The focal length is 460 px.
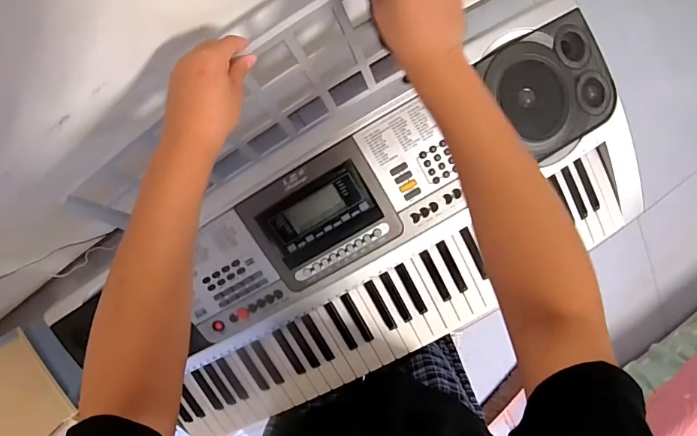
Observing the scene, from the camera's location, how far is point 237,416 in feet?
2.368

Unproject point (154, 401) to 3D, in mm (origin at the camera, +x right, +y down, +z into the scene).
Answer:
(-135, 131, 289)

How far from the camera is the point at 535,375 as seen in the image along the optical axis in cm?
28.4

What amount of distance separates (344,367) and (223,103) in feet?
1.591

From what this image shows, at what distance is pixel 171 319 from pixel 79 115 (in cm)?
24.6

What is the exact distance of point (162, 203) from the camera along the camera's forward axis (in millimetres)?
321

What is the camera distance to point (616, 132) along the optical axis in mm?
604

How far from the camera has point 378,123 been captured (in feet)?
1.883

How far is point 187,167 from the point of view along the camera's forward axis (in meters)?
0.332

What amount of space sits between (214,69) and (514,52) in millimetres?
412

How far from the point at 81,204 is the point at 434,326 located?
527 mm

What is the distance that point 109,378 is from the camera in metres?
0.274

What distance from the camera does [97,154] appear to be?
0.497 meters

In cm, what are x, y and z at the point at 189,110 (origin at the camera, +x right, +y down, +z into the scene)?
(-12.1, -8.6, 33.8)

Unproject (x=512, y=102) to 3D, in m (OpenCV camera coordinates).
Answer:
(0.231, -0.160, 0.599)

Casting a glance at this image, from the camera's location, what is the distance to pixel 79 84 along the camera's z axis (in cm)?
35.2
